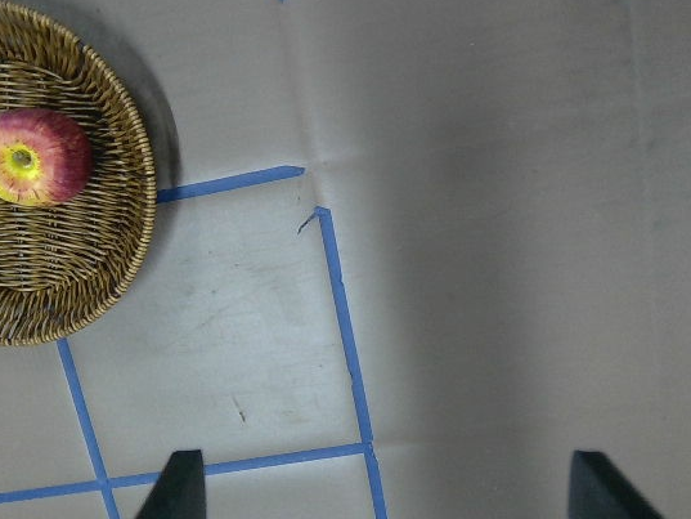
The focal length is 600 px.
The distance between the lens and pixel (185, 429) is 49.8 cm.
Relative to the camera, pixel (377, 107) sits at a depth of 44.1 cm.
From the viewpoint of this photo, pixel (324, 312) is 47.3 cm away.
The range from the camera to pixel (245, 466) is 50.3 cm.
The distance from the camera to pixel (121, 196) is 45.3 cm.
